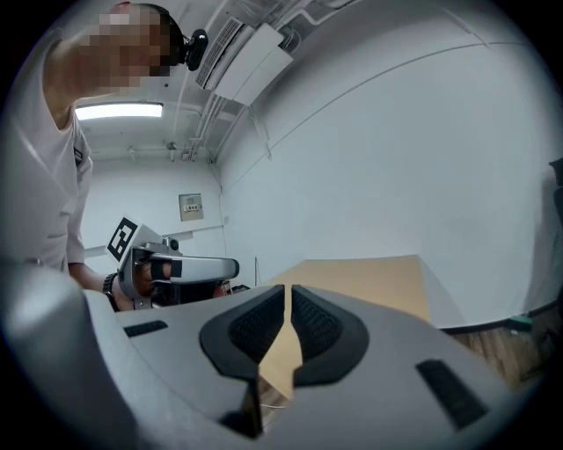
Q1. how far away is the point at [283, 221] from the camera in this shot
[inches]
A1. 59.3 in or so.

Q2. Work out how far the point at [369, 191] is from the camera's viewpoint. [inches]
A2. Maybe 33.4 in.

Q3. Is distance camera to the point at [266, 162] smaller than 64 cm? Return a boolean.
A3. false

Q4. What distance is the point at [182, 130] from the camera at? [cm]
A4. Its depth is about 177.0 cm.

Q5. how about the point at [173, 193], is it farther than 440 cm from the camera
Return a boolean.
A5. false

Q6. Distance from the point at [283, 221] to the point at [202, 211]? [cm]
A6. My estimate is 194.5 cm.

